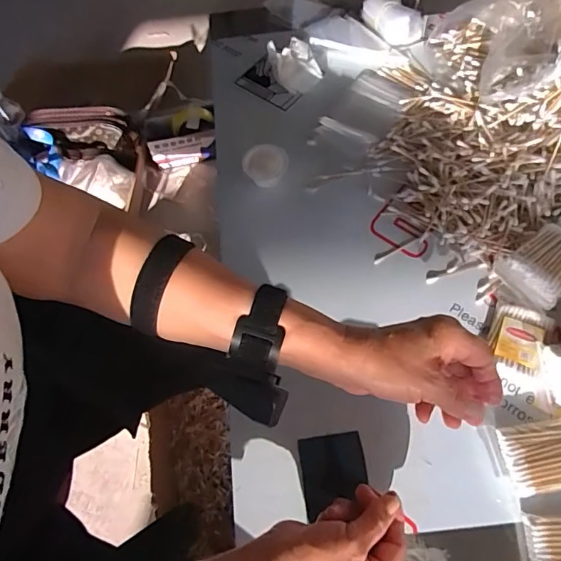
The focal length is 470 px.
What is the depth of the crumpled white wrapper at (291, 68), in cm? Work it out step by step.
Opposite edges: (294, 36), (294, 94)
Actual size ≈ 7.9 cm
Size in the image = 94 - 36 = 58 px
Depth = focal length * actual size / size in the image = 470 * 7.9 / 58 = 64.0 cm
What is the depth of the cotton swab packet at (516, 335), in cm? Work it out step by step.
Opposite edges: (528, 309), (509, 367)
Actual size ≈ 6.1 cm
Size in the image = sqrt((528 - 509)^2 + (367 - 309)^2) = 61 px
Depth = focal length * actual size / size in the image = 470 * 6.1 / 61 = 47.0 cm
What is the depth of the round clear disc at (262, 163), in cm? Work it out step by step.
Opposite edges: (241, 164), (288, 164)
Actual size ≈ 5.7 cm
Size in the image = 288 - 241 = 47 px
Depth = focal length * actual size / size in the image = 470 * 5.7 / 47 = 57.0 cm
